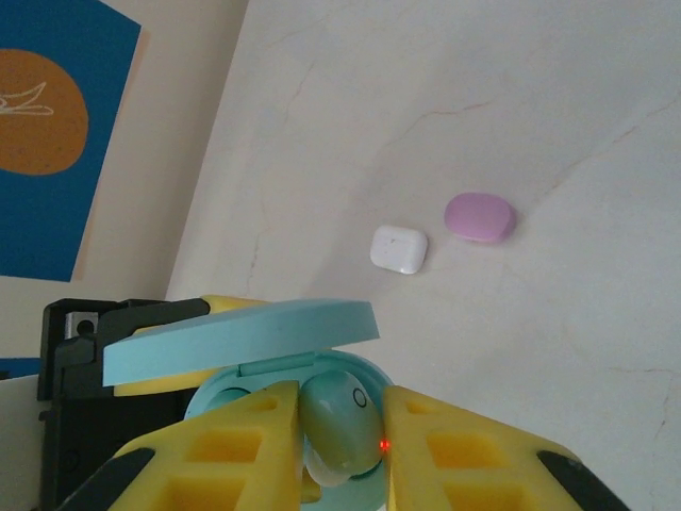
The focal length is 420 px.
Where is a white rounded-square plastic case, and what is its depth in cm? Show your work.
Pixel: (399, 248)
Edges: (371, 242), (425, 255)
Span in pixels = sqrt((425 - 371)^2 + (255 - 242)^2) = 56 px
True span ≈ 5.8 cm
Depth = focal length * true span / span in pixels = 420 * 5.8 / 56 = 43.5 cm
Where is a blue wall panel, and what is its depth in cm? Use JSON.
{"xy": [53, 138], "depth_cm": 59.0}
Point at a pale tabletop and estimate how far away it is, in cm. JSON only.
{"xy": [532, 373], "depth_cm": 33.7}
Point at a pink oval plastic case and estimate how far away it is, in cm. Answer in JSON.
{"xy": [479, 216], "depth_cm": 36.1}
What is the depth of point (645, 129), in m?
0.316
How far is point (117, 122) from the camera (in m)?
0.647
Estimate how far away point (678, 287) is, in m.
0.288
